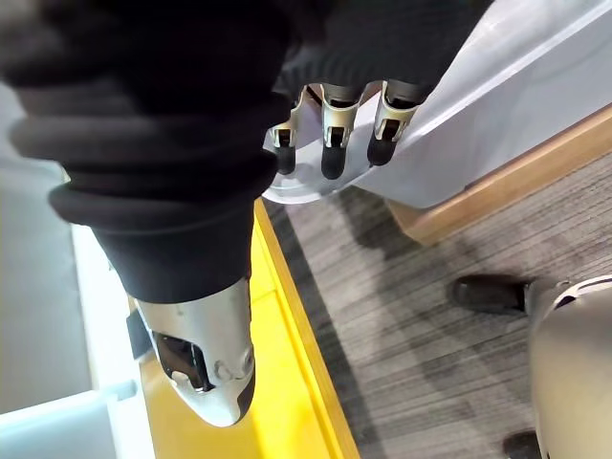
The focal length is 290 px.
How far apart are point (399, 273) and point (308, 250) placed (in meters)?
0.23

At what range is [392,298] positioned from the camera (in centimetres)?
62.0

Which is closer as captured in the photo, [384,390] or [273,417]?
[273,417]

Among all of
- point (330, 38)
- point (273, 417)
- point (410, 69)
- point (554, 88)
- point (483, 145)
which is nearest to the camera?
point (330, 38)

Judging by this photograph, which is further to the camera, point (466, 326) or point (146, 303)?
point (466, 326)

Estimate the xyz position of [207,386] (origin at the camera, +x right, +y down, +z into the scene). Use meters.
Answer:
(-0.024, 0.038, 0.075)

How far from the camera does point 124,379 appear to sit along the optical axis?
3.054 ft

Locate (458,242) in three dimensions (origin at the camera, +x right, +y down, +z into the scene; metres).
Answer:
(0.311, 0.007, 0.570)

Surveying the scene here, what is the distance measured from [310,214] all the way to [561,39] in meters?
0.62

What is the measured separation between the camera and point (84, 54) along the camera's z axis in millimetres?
39

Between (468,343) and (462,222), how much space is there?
0.745 feet

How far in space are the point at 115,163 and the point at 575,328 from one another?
0.874ft

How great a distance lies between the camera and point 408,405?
580mm

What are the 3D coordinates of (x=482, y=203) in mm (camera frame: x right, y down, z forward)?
(298, -58, 475)

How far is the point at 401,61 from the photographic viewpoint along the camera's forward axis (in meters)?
0.08

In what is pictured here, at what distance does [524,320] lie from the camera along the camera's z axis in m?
0.51

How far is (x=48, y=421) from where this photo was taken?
0.75 metres

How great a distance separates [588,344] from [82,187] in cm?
24.9

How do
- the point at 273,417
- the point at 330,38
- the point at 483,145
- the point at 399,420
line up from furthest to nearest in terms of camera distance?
the point at 399,420
the point at 273,417
the point at 483,145
the point at 330,38

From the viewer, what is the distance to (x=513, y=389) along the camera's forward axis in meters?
0.50

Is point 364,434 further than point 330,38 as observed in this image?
Yes

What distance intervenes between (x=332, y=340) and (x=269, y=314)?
22.7 cm

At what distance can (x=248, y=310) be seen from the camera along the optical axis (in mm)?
78
